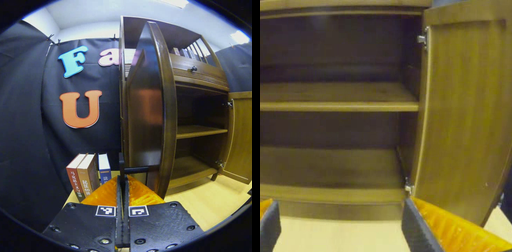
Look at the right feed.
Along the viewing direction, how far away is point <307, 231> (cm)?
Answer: 58.5 cm from the camera.
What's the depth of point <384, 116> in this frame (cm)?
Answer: 88.8 cm.
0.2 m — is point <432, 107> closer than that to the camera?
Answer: No
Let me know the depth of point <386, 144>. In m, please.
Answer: Roughly 0.932 m from the viewpoint.
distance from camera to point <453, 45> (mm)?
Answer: That's 364 mm.
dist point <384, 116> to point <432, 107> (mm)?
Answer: 417 mm or so.
